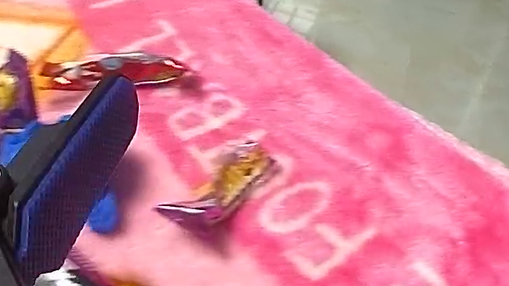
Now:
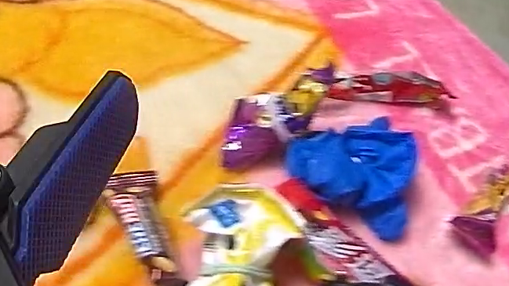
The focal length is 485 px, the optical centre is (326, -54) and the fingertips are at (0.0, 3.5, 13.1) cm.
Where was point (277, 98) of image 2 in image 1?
out of view
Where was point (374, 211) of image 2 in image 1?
[89, 203]
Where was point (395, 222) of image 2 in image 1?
[102, 213]
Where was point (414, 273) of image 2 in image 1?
[131, 268]
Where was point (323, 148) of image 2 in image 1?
[28, 141]
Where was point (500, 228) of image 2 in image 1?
[245, 214]
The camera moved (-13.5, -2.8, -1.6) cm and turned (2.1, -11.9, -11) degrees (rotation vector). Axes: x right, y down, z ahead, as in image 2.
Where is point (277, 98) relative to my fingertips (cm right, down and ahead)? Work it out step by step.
Match in image 1: out of view, so can't triangulate
Estimated depth: about 26.9 cm
Right of the camera: about -2.9 cm
Down from the camera: about 8.8 cm
From the fingertips = (right, down, depth) - fingertips = (-2.9, 8.8, 26.9) - (0.0, 3.5, 13.1) = (-2.9, 5.3, 13.8) cm
Between the fingers? no
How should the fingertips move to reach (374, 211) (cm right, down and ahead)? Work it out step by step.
Match in image 1: (89, 203)
Lens distortion: too large to triangulate
Estimated depth: about 24.1 cm
Right of the camera: about 2.7 cm
Down from the camera: about 14.9 cm
From the fingertips = (right, down, depth) - fingertips = (2.7, 14.9, 24.1) - (0.0, 3.5, 13.1) = (2.7, 11.4, 11.0) cm
Between the fingers? no
